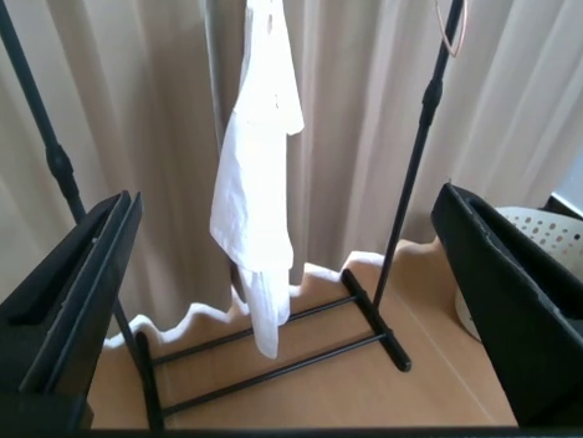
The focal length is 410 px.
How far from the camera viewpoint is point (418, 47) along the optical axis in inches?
41.09

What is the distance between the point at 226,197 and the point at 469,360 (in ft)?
3.599

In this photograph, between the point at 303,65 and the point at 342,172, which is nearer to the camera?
the point at 303,65

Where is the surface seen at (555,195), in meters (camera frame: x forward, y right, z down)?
(1.762, 1.082, -0.095)

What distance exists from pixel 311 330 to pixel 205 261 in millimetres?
432

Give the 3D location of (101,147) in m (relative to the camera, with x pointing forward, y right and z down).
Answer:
(0.859, -0.419, -0.158)

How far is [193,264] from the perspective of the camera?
4.050ft

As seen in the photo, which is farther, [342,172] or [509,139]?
[509,139]

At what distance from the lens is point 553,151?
5.237ft

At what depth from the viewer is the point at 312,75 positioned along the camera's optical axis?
0.959 m

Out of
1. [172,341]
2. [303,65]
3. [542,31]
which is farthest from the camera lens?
[172,341]

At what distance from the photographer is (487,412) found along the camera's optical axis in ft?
3.910

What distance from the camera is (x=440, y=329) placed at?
138.9 centimetres

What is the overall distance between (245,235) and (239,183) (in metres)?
0.083

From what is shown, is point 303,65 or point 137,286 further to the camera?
point 137,286

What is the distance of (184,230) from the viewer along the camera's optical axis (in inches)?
44.41

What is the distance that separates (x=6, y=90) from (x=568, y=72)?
1.529 m

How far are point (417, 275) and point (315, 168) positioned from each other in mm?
639

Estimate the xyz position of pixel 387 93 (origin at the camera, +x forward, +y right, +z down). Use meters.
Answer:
(1.142, 0.260, -0.345)

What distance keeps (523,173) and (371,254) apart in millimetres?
657

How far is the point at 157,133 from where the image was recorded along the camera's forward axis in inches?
35.62

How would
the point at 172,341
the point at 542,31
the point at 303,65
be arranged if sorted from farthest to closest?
the point at 172,341 > the point at 542,31 > the point at 303,65

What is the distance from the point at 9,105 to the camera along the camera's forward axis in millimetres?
728
